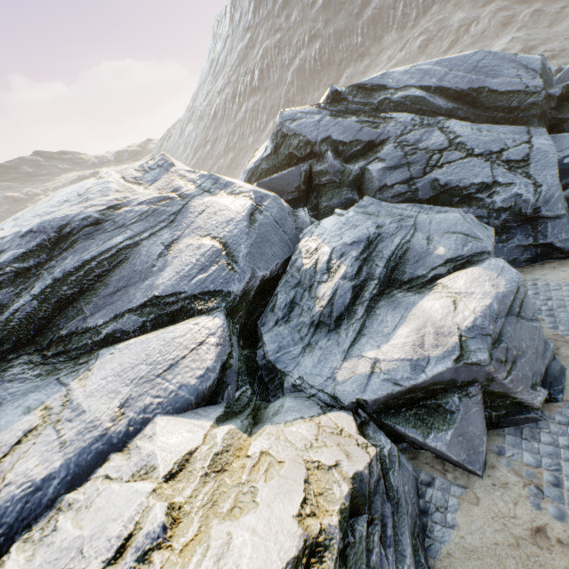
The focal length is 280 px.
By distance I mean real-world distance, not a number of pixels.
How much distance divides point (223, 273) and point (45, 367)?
15.8ft

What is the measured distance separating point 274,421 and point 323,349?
2.19 metres

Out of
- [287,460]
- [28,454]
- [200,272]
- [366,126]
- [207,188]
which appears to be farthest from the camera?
[366,126]

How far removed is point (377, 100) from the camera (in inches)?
527

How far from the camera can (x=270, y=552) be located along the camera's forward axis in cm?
259

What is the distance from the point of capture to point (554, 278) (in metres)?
8.52

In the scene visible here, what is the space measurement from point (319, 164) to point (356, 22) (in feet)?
252

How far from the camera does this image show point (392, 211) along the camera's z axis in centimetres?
876

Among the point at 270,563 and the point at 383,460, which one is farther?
the point at 383,460

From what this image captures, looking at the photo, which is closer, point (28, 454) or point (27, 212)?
point (28, 454)

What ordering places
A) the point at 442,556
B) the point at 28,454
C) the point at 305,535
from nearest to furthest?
the point at 305,535 → the point at 442,556 → the point at 28,454

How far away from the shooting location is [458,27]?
154ft

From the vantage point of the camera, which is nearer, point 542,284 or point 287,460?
point 287,460

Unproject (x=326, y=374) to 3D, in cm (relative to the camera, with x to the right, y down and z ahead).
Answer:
(91, 194, 613)

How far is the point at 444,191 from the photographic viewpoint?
1003 centimetres

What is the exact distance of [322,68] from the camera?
2643 inches

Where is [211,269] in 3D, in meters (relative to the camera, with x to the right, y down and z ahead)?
(-1.90, -0.38, 7.37)

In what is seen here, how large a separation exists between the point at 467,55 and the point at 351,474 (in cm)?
1807

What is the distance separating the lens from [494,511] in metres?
4.57

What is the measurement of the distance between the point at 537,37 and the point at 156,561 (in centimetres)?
5536

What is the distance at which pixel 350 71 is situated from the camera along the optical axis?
63.2 m

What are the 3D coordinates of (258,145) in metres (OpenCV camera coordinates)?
(-6.48, -34.39, 70.31)

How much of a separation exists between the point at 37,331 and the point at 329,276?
8074 millimetres
